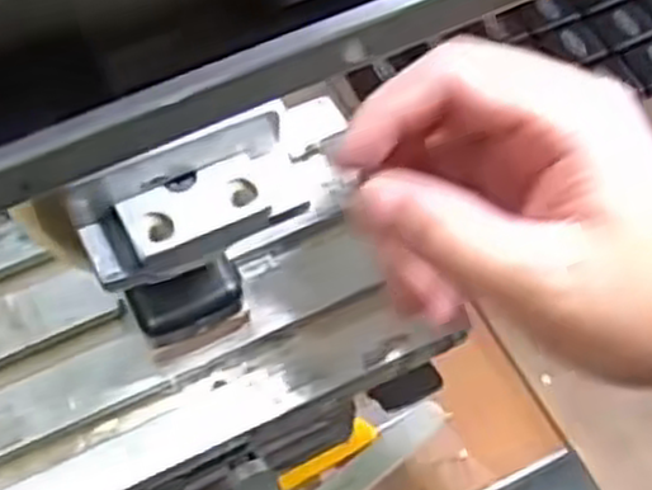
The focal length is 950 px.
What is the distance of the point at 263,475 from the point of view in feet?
1.259

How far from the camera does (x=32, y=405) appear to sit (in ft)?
1.088

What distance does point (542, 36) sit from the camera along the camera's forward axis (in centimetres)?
70.1

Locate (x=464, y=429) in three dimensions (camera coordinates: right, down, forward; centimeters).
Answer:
(8.5, 11.3, 57.1)

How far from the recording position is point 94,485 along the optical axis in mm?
322

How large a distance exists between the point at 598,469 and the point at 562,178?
31.9 cm

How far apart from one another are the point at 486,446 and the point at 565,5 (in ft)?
1.149

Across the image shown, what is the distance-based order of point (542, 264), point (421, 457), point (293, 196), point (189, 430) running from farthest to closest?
point (421, 457)
point (293, 196)
point (189, 430)
point (542, 264)

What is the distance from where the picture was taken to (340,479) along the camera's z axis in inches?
21.62

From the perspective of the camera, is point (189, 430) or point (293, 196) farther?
point (293, 196)

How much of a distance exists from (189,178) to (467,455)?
354 mm

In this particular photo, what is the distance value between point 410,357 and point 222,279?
0.257 feet

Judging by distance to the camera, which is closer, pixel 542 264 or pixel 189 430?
pixel 542 264

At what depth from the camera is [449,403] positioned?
0.577 metres

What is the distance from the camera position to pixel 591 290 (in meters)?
0.278

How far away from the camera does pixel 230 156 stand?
26.8cm

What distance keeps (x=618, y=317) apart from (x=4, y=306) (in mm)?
221

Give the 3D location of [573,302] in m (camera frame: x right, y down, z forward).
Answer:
(0.073, 0.017, 0.278)

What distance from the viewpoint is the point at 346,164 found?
0.307 m

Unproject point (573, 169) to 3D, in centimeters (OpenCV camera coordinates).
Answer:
(7.3, -2.2, 28.0)

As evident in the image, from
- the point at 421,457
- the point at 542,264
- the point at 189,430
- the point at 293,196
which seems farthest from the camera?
the point at 421,457

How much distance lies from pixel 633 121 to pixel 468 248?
65mm

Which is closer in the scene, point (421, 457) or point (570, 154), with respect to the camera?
point (570, 154)
